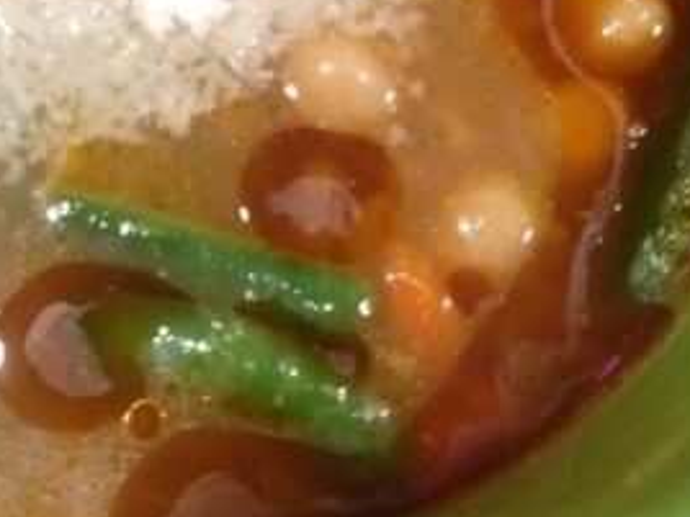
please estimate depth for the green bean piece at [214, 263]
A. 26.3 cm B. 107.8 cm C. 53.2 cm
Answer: A
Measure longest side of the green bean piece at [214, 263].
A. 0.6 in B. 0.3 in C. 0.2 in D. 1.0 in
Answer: D
